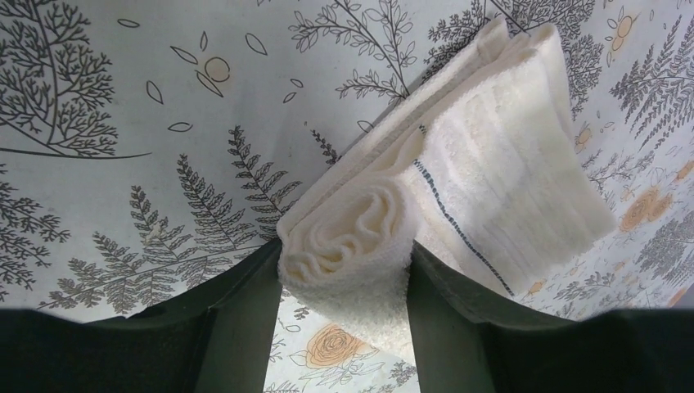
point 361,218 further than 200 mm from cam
No

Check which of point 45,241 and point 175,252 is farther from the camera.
Point 175,252

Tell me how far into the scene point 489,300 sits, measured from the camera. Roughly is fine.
Approximately 83 mm

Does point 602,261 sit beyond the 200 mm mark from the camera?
Yes

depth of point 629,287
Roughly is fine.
Approximately 405 mm

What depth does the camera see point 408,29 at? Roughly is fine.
Approximately 128 mm

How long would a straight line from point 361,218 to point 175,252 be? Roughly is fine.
Approximately 70 mm

